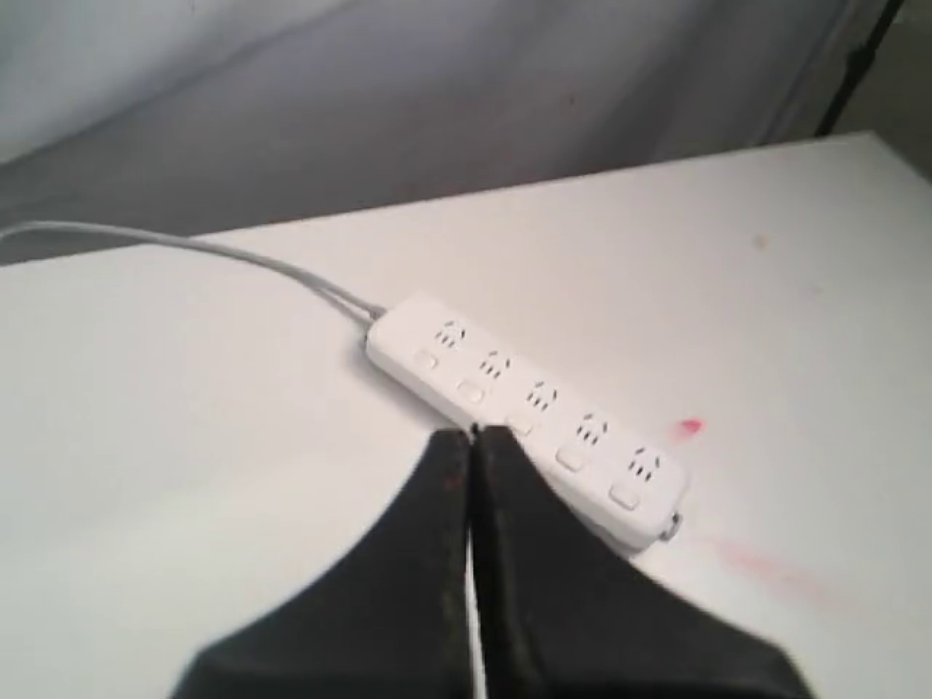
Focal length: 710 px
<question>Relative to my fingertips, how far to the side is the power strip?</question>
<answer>right by 10.9 cm</answer>
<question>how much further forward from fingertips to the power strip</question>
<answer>31.3 cm</answer>
